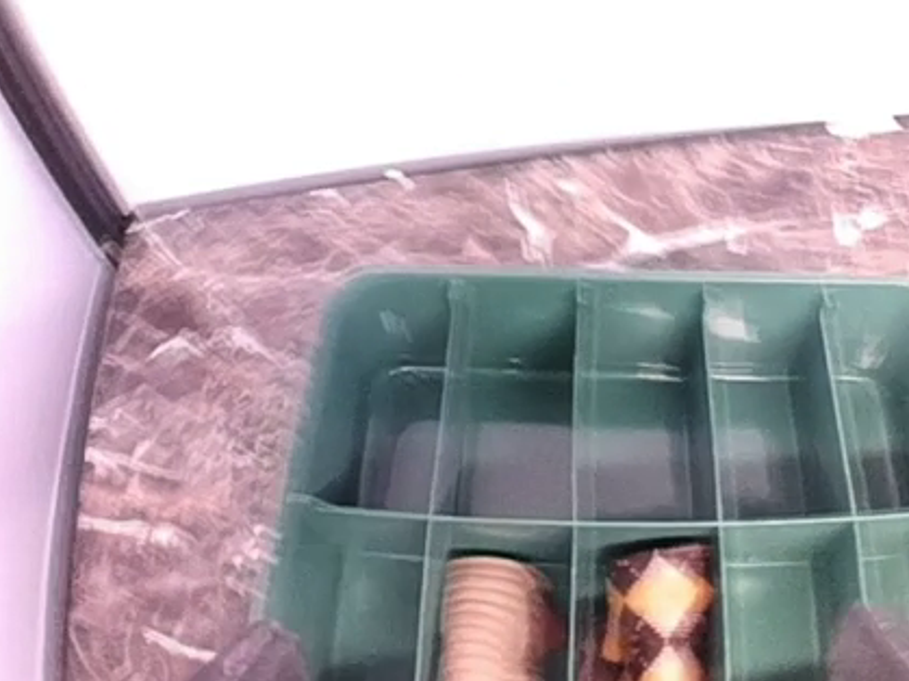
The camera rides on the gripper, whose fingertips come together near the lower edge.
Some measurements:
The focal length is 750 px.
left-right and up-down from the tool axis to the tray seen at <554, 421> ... 1 millimeter to the left / 149 millimeters down
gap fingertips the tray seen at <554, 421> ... 303 millimeters
